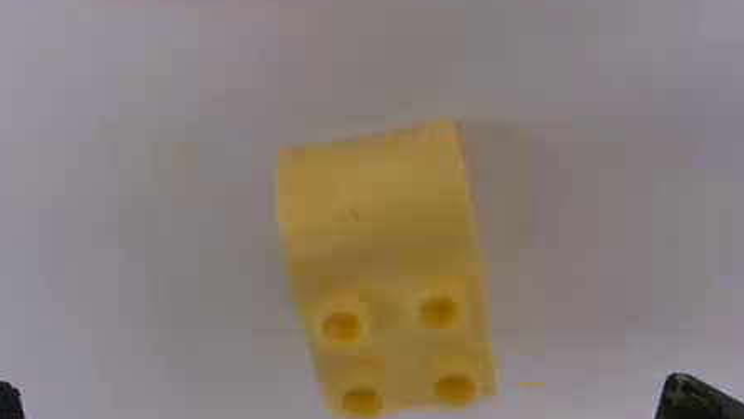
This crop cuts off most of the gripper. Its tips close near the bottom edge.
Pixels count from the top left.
Input: How far should the fingers shift up or down, in the wrist frame, to be in line with the paler yellow studded block seen at (374, 211)?
Output: up by 2.1 centimeters
Input: Would a 1 centimeter advance of the TCP along its approach vector fall short of the paler yellow studded block seen at (374, 211)?
Output: yes
Input: how much left or right till im lined up with the paler yellow studded block seen at (374, 211)
Output: right by 0.6 centimeters
